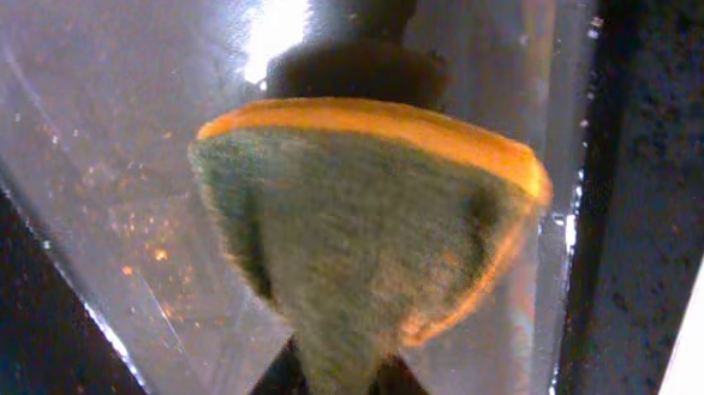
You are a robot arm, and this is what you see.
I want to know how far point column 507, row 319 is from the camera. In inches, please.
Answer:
5.5
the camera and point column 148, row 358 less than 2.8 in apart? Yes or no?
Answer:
No.
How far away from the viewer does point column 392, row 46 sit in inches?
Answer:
3.8
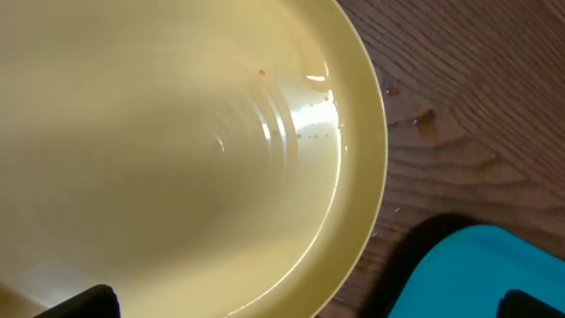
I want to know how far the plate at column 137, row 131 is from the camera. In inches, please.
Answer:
6.8
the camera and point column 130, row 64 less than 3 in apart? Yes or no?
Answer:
No.
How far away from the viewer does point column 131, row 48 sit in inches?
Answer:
6.5
